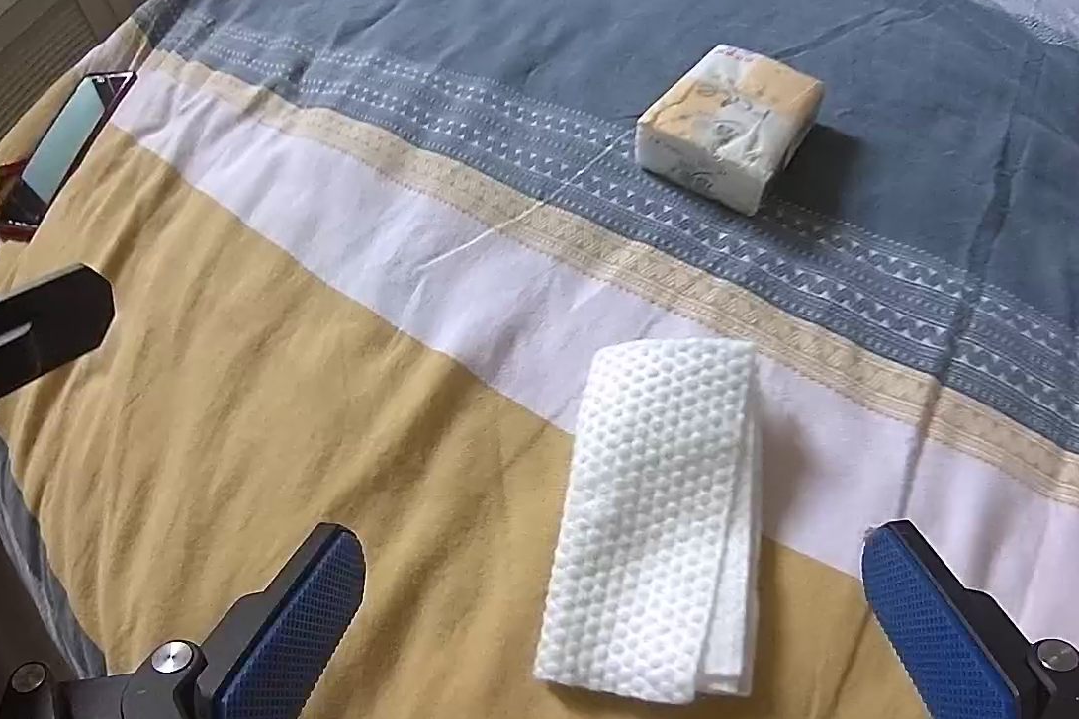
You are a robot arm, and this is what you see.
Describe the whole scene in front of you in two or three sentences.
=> I'm looking down at a bed covered with a mustard, pale pink and blue-grey striped cover. A folded white dimpled cloth lies near my gripper's blue-padded fingers, and a small orange and white wrapped packet sits farther back. At the left edge there is part of a dark, red-edged object with a pale green surface.
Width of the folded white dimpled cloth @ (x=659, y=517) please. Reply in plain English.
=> 5.3 cm or so.
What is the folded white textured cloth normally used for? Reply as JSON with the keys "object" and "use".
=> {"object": "folded white textured cloth", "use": "wiping or drying things"}
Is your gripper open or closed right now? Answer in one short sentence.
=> My gripper is open.
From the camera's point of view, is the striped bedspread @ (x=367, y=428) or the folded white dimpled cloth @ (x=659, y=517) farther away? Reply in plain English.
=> Probably the striped bedspread.
